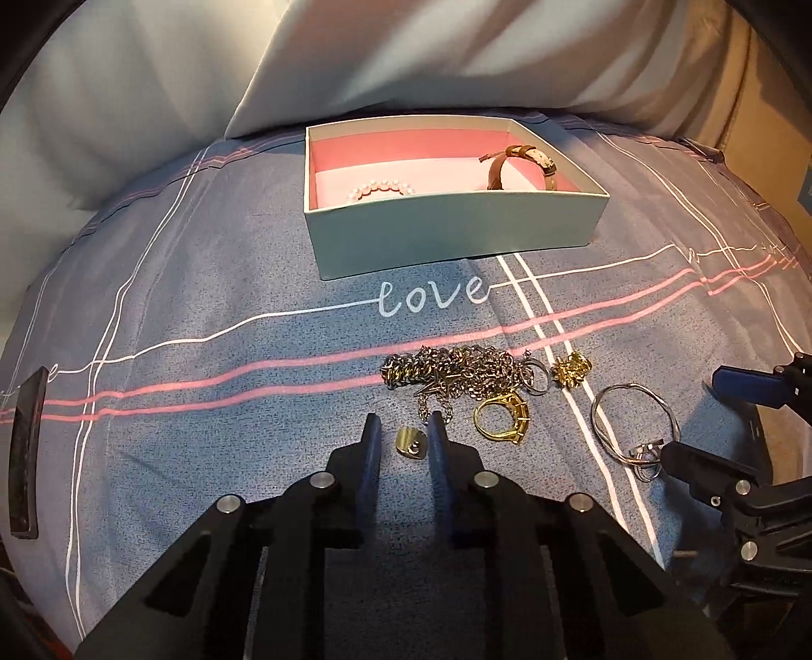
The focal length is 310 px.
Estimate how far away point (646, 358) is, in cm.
14.3
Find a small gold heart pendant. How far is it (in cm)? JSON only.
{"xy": [411, 443], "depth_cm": 12.0}
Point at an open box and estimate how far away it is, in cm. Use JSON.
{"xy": [447, 231], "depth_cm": 16.8}
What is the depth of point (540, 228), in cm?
18.0
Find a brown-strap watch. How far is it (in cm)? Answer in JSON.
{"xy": [522, 165], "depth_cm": 25.3}
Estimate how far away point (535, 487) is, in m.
0.109
